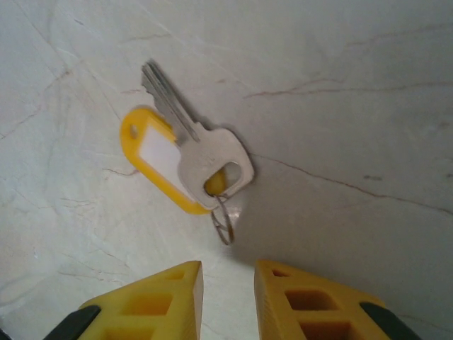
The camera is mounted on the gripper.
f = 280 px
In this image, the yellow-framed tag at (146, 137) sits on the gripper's left.
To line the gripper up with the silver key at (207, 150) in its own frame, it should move 0.7 cm to the left and 3.9 cm up.
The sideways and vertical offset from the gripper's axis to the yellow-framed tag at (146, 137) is 3.0 cm to the left and 3.8 cm up.
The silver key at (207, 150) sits 4.2 cm from the gripper's fingertips.
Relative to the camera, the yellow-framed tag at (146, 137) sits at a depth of 10.3 cm.
